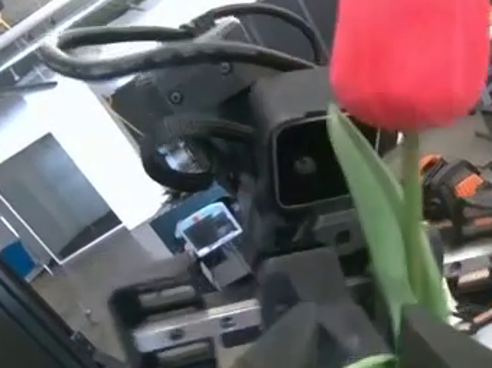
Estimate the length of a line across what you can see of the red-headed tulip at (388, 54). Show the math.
Real size ≈ 3.2 cm
Edges: (332, 54), (488, 54)
Size in pixels = 488 − 332 = 156 px
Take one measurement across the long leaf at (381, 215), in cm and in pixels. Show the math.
Real size ≈ 1.0 cm
Edges: (360, 222), (399, 210)
Size in pixels = √((399 − 360)² + (222 − 210)²) = 41 px
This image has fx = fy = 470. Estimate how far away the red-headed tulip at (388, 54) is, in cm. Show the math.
Depth = focal length × real size ÷ size in pixels = 470 × 3.2 ÷ 156 = 9.6 cm
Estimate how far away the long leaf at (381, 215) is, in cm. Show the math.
Depth = focal length × real size ÷ size in pixels = 470 × 1.0 ÷ 41 = 11.5 cm
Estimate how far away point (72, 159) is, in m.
4.312
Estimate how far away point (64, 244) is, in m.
4.530
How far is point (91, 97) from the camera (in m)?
4.177
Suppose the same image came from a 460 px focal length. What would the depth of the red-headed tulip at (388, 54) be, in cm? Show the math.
Depth = focal length × real size ÷ size in pixels = 460 × 3.2 ÷ 156 = 9.4 cm
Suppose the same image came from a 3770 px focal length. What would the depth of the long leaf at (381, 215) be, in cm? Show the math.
Depth = focal length × real size ÷ size in pixels = 3770 × 1.0 ÷ 41 = 92.0 cm
